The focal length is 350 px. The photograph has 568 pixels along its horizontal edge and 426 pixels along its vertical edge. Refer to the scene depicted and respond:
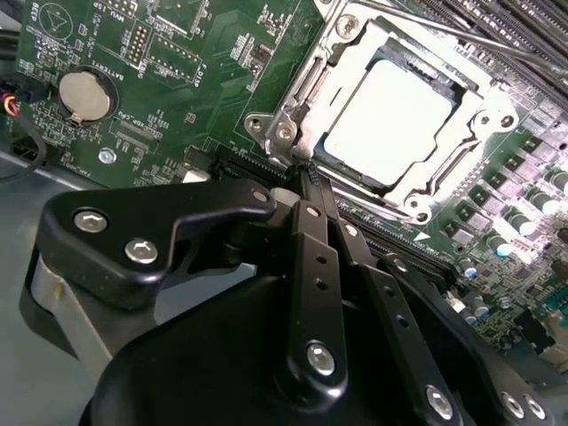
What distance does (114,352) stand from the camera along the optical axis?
64mm

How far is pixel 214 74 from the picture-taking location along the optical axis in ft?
0.473

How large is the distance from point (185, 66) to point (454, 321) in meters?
0.134

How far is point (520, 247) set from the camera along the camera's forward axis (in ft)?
0.614

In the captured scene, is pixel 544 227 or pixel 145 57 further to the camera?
pixel 544 227

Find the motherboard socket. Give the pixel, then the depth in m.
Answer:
(302, 84), 0.140 m

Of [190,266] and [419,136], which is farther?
[419,136]

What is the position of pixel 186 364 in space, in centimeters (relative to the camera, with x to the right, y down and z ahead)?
(-1.7, 2.7, 6.2)

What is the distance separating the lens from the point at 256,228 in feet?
0.359

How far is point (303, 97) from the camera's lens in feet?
0.466

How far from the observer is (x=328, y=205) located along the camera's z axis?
135 mm

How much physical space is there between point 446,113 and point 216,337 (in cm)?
12.8

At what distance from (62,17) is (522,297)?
0.884 ft

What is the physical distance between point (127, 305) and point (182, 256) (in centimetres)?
2.7

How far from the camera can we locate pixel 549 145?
15.2 cm

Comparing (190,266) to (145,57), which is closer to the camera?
(190,266)

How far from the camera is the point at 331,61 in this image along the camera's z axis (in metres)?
0.136

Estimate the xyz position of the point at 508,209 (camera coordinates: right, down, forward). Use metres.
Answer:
(0.113, 0.000, 0.175)
